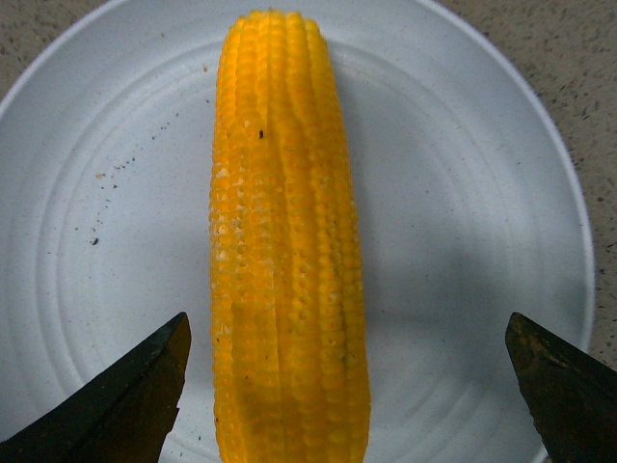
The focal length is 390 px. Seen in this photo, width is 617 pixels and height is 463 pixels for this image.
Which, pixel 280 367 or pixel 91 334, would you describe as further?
pixel 91 334

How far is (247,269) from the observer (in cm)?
10.7

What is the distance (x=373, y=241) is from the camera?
15.0cm

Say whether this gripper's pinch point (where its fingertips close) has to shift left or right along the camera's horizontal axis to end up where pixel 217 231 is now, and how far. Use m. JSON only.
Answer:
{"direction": "left", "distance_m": 0.035}

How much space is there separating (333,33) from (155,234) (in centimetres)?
10.4

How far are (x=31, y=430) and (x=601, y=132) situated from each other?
0.201m

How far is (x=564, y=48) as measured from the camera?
15.6 cm

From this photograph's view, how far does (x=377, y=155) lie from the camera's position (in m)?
0.151

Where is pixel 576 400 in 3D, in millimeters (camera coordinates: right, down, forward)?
(55, 34, 77)

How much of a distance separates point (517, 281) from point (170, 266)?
0.132 metres

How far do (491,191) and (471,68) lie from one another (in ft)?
0.146

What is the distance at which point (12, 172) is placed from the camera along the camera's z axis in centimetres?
13.4

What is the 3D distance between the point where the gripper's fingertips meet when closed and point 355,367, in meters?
0.019

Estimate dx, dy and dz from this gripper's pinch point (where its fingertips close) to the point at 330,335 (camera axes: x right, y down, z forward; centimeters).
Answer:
(-0.2, 0.5, 0.6)

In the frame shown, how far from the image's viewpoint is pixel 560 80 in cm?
15.6

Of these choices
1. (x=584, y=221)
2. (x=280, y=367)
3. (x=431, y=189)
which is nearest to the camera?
(x=280, y=367)

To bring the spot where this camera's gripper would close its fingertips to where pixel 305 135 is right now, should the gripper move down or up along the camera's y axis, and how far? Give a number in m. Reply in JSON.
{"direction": "up", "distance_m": 0.052}

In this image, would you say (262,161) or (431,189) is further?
(431,189)

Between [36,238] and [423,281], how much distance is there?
5.84 inches

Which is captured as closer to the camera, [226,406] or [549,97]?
[226,406]

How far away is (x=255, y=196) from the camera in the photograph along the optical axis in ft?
0.355

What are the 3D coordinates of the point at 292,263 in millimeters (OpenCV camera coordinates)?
(-5, 8, 107)

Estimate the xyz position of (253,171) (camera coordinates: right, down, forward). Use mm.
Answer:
(-16, -19, 110)

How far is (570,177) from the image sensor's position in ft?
0.416

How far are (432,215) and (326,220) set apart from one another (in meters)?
0.058

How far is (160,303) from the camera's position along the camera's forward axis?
0.150 meters

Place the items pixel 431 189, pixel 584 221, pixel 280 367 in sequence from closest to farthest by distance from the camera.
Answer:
pixel 280 367, pixel 584 221, pixel 431 189
